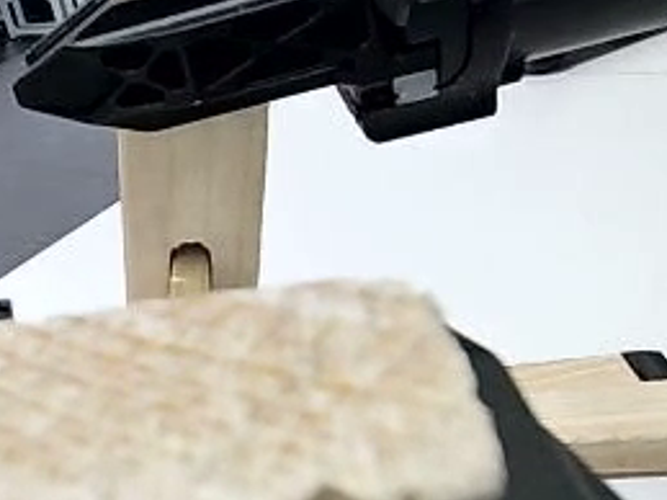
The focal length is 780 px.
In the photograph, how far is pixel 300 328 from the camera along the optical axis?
6.9 cm

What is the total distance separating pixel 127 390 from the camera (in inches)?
2.42

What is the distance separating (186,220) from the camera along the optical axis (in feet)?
0.63

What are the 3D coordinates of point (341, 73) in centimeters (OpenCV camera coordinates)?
(0.1, -3.7, 16.7)

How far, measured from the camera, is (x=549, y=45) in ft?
0.61

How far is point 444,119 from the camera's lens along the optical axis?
0.600ft

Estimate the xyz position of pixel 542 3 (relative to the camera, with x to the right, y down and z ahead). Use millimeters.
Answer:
(42, -51, 174)

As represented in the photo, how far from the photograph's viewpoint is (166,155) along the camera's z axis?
0.18m

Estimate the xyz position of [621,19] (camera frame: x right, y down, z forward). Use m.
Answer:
(0.061, -0.049, 0.185)

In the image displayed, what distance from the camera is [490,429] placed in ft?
0.21

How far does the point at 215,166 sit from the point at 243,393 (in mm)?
130

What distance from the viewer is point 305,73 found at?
0.546ft

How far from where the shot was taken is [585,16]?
180 millimetres
